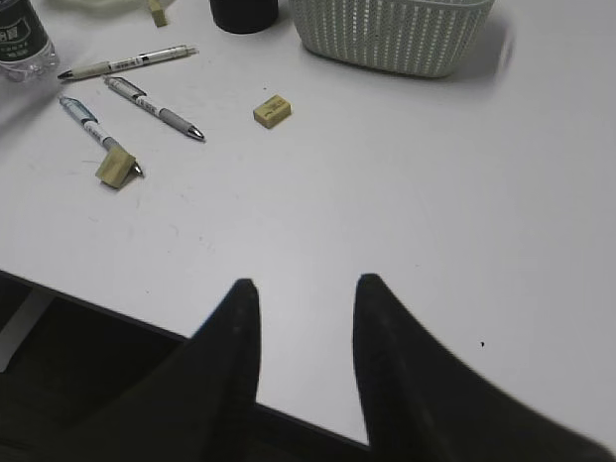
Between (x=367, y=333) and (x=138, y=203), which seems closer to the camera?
(x=367, y=333)

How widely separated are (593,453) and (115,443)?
0.056 meters

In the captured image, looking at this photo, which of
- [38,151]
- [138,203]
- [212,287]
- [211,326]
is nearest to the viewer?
[211,326]

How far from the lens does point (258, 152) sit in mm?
443

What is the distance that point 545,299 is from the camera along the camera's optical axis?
35.2 centimetres

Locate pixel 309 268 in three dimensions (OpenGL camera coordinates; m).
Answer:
(0.002, -0.029, -0.375)

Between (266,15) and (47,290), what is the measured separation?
360 millimetres

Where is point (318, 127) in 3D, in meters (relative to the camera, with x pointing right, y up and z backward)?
(0.010, 0.098, -0.457)

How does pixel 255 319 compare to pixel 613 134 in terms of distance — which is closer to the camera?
pixel 255 319

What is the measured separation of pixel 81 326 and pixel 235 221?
84.8cm

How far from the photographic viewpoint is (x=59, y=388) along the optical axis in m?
1.028

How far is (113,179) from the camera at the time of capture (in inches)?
16.43

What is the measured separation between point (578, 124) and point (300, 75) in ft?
0.886

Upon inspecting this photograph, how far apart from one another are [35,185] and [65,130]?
6.8 centimetres

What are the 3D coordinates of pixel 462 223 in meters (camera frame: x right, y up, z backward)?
(0.124, 0.006, -0.391)

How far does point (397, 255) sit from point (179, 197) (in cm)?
19.0

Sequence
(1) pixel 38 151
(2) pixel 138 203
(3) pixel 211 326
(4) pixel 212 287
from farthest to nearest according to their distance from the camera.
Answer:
(1) pixel 38 151, (2) pixel 138 203, (4) pixel 212 287, (3) pixel 211 326

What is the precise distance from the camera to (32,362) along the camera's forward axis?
1.057 metres

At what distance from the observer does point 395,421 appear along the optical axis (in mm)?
81

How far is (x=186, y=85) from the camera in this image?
1.632 feet

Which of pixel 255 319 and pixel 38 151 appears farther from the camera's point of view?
pixel 38 151

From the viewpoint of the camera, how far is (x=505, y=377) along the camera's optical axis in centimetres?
32.4

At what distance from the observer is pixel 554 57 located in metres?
0.500
